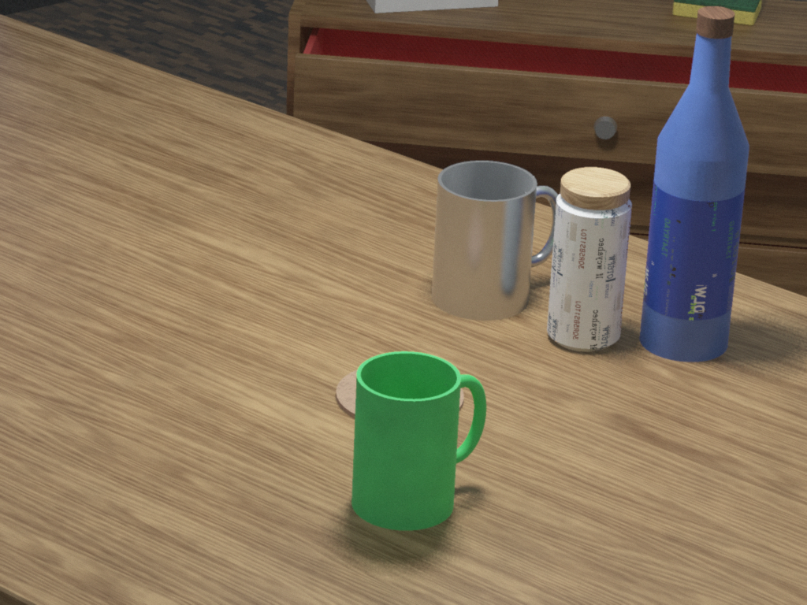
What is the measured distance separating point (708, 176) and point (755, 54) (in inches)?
44.09

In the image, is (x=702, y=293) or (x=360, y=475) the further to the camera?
(x=702, y=293)

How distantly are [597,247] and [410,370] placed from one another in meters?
0.270

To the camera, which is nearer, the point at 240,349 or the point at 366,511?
the point at 366,511

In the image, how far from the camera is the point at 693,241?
2.258 m

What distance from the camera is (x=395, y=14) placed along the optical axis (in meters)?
3.376

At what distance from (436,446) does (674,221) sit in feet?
1.165

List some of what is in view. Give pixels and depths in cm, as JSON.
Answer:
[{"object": "mug", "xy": [410, 439], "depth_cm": 201.1}]

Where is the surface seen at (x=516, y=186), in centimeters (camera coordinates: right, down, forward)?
(9.9, -10.2, 238.3)

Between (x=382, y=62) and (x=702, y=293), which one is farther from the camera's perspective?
(x=382, y=62)

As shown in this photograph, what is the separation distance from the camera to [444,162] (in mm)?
3415

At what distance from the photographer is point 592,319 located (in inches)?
90.46

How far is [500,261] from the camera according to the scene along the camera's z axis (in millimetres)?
2339

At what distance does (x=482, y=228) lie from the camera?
2.323 m

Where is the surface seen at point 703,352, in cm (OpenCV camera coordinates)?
(25.4, 4.2, 230.7)

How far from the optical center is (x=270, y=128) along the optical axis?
271.9 centimetres

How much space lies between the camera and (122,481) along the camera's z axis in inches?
82.40

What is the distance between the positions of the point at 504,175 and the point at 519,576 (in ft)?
1.640
